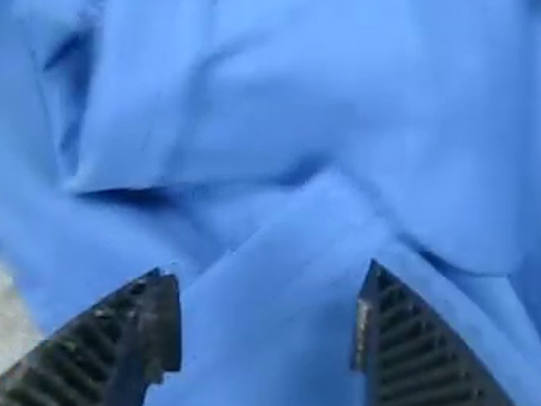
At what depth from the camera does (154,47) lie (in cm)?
11.8

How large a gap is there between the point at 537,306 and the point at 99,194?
0.334ft

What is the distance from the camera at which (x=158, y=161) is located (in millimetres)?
127

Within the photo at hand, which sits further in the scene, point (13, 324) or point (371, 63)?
point (13, 324)

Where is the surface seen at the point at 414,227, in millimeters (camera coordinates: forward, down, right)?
(140, 5, 27)

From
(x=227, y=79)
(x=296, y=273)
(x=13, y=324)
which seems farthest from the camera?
(x=13, y=324)

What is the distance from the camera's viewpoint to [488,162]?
0.140m

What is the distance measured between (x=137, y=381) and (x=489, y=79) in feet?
0.273

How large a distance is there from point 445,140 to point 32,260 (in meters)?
0.092

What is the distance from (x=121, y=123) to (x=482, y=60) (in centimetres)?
6.6

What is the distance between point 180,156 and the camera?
128 millimetres

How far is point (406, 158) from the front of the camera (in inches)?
5.32

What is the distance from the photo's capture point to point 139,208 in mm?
155

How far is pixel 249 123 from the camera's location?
0.420 feet

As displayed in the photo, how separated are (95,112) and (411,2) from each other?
59 mm

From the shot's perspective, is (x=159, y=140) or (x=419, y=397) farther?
(x=159, y=140)

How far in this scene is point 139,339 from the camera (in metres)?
0.119

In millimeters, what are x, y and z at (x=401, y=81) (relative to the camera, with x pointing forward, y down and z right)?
(129, -21, 23)

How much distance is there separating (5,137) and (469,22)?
0.311 feet

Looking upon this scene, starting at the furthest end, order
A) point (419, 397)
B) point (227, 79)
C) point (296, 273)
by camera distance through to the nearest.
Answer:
point (296, 273), point (227, 79), point (419, 397)

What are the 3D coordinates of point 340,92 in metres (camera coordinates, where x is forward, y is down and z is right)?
(0.127, -0.019, 0.012)

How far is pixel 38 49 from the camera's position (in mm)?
141
